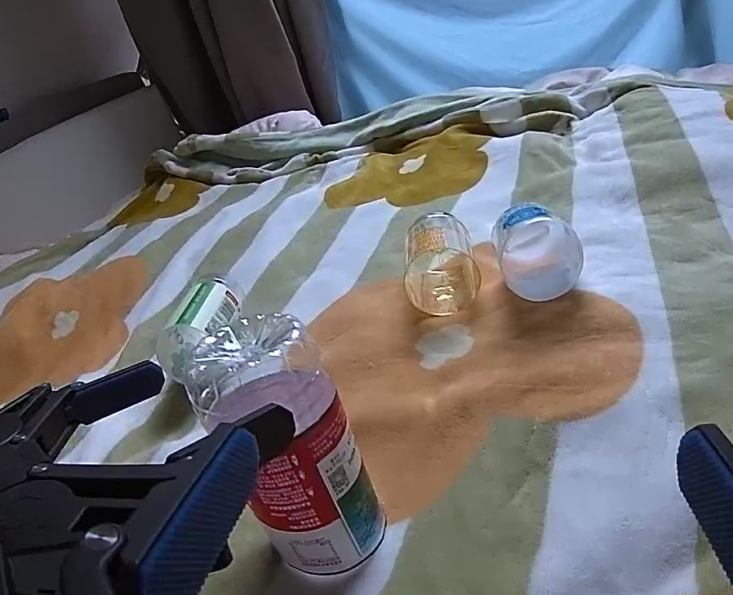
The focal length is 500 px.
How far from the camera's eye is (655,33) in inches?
36.22

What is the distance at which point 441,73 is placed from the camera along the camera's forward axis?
3.893ft

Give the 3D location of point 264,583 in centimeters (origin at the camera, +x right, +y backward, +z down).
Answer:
(-6.0, -23.3, 15.0)

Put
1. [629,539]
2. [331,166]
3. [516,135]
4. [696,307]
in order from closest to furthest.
[629,539]
[696,307]
[516,135]
[331,166]

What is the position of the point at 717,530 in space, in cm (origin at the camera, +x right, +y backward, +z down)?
(7.2, -7.9, 5.1)

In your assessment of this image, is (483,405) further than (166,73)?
No

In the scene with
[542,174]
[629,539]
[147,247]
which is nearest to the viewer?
[629,539]

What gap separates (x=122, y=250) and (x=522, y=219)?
64.5 centimetres

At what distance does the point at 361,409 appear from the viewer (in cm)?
33.2

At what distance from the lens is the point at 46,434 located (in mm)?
176

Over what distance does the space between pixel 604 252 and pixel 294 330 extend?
283 mm

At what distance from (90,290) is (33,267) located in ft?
0.645

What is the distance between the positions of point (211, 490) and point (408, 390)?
24.3cm

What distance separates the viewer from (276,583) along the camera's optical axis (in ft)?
0.761

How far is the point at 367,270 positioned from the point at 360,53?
0.959 meters

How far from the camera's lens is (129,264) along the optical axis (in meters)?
0.700

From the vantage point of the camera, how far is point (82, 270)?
721 millimetres

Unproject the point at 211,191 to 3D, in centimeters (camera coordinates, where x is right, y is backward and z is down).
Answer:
(-29.9, -91.2, -19.7)

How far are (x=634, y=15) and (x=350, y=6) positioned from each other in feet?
2.368

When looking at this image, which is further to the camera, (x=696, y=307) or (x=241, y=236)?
(x=241, y=236)

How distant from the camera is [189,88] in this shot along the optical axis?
49.16 inches

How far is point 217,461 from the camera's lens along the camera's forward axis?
10.4 centimetres

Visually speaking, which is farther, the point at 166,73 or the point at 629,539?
the point at 166,73
